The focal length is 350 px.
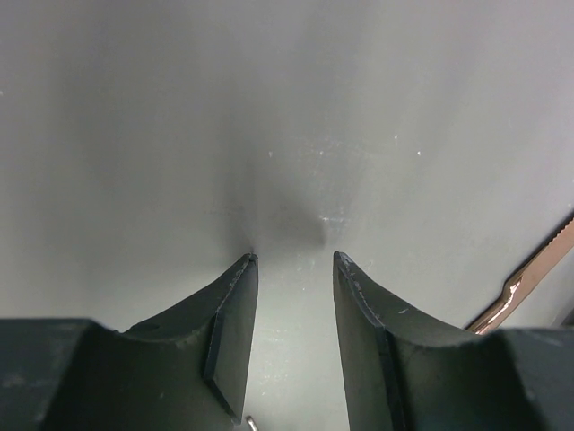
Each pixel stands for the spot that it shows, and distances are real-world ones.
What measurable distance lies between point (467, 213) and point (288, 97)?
109mm

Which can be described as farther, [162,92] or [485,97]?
[485,97]

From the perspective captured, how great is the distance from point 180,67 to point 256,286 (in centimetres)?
8.7

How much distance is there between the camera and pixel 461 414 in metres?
0.041

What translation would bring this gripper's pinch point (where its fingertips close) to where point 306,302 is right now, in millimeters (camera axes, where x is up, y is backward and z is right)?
(-23, -22, 6)

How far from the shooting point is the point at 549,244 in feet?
0.654

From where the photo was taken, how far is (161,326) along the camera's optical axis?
74mm

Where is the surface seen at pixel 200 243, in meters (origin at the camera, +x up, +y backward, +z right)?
(-0.011, -0.141, -0.037)

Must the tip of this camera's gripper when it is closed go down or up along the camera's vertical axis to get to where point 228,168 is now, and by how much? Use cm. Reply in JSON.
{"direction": "up", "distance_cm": 3.7}

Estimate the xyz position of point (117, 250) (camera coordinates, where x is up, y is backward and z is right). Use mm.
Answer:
(-13, -132, -66)

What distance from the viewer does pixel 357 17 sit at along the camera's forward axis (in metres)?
0.117

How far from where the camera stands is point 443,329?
0.237ft

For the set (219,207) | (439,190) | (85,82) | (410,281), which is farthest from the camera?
(410,281)

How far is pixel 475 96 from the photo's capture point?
144mm

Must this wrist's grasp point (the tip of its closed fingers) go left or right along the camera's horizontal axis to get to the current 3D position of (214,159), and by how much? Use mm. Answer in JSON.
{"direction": "left", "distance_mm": 29}

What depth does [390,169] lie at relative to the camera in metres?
0.149

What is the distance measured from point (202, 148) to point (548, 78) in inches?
5.85

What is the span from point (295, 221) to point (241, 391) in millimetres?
68

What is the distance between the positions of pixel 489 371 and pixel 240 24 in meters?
0.111

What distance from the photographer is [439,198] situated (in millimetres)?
164

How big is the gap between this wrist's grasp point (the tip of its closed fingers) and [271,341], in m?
0.053

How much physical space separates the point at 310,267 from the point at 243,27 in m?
0.101

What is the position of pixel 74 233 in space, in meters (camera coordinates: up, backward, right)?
(-0.006, -0.125, -0.078)

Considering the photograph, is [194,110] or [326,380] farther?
[326,380]

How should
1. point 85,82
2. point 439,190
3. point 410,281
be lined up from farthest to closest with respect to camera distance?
point 410,281, point 439,190, point 85,82

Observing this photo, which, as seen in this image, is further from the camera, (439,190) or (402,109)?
(439,190)

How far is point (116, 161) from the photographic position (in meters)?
0.117
